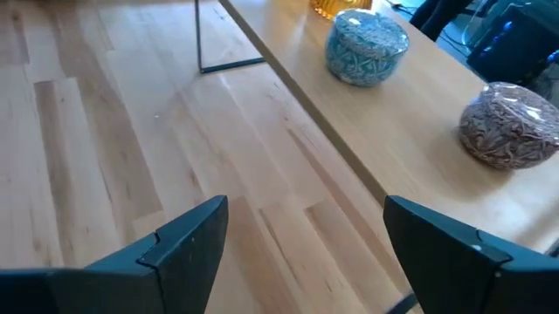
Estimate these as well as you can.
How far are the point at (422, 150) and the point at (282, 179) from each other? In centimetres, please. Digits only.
17.5

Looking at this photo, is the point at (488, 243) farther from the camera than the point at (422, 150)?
no

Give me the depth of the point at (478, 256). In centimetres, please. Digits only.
6.2

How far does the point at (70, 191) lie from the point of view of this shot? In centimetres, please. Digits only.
28.0

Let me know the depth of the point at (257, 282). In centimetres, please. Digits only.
26.7

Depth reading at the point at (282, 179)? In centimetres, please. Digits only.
34.3

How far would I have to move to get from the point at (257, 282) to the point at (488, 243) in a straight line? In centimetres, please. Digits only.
23.6

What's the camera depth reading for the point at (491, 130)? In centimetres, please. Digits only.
19.0

